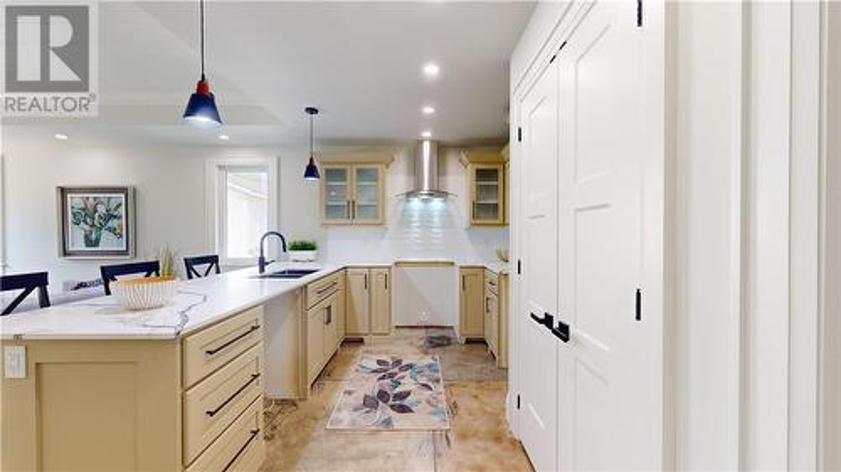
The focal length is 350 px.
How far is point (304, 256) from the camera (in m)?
4.44
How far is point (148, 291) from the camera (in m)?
1.54
